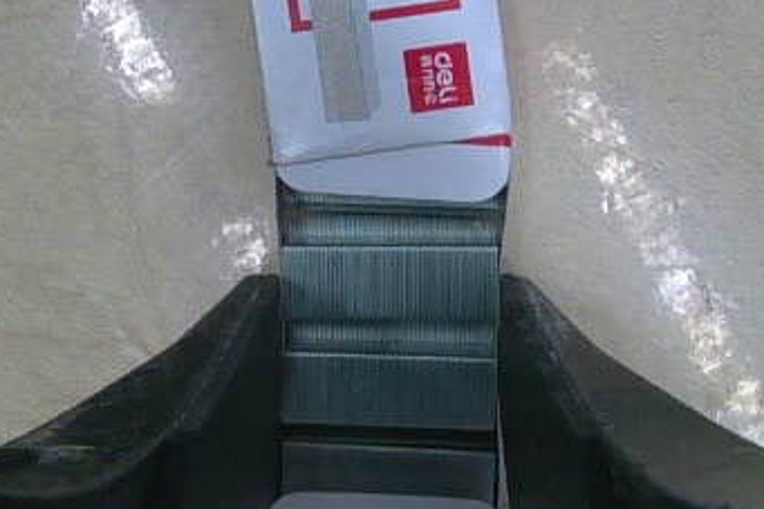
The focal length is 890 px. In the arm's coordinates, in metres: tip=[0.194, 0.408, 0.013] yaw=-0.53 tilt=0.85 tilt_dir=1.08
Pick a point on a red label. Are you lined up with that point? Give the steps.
Red label: pixel (438, 70)
Where the gripper would land if lowered straight down: (390, 296)
Error right in the image ≈ 0.007 m
Error up in the image ≈ 0.037 m
Image right, in the arm's axes = (cos(yaw), sin(yaw)) = (cos(-0.53), sin(-0.53)) = (0.863, -0.506)
Image up, in the arm's axes = (-sin(yaw), cos(yaw)) = (0.506, 0.863)
Move = error right × image right + error up × image up = 0.007 × (0.863, -0.506) + 0.037 × (0.506, 0.863) = (0.025, 0.028) m
Goal = tip + move = (0.194, 0.408) + (0.025, 0.028) = (0.219, 0.436) m
Length of the move = √(0.025² + 0.028²) = 0.038 m
Lined up (within 0.02 m)? 0.038 ≥ 0.02, so no
